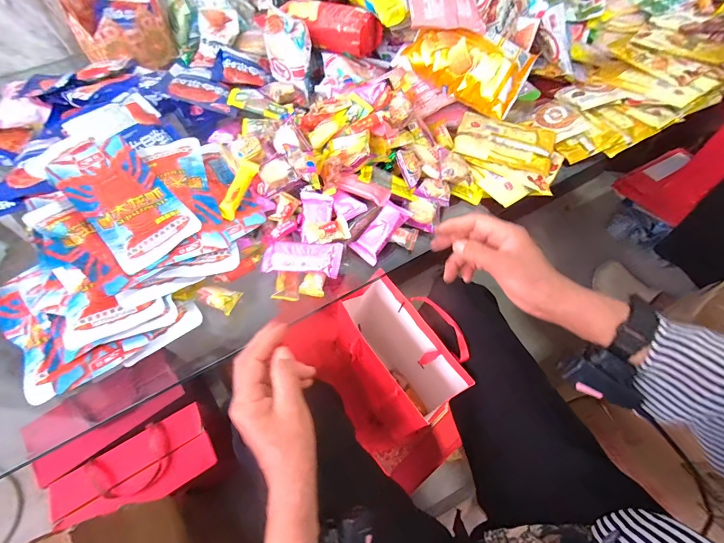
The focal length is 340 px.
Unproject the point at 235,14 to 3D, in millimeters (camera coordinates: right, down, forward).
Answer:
(-261, -529, 695)

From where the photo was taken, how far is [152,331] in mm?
398

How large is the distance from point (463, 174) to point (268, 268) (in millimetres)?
307

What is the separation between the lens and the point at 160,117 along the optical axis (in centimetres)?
51.9

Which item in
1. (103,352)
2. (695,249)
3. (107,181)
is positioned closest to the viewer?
(103,352)

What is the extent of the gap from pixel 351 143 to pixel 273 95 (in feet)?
0.72

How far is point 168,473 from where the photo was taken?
1.985ft

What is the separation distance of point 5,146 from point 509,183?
32.55 inches

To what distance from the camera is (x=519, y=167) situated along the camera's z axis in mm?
515

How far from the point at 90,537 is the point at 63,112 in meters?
0.64

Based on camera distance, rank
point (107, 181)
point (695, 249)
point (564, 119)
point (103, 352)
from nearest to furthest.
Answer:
point (103, 352) < point (107, 181) < point (564, 119) < point (695, 249)

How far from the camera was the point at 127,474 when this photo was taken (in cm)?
61.4

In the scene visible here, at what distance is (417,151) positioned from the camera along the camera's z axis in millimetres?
507

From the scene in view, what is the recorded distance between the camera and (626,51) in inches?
22.59

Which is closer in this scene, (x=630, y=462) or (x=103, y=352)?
(x=103, y=352)

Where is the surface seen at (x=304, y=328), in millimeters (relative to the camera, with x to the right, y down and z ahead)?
(-114, 112, 664)

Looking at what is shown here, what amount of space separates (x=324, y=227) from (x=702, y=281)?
0.74 metres

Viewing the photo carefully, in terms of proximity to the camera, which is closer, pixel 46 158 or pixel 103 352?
pixel 103 352

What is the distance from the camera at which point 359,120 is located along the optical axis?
0.46 m

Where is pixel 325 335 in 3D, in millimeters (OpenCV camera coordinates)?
(-72, 127, 667)

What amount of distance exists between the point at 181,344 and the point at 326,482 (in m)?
0.51

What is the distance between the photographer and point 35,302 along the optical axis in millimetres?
414

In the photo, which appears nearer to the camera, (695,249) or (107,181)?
(107,181)
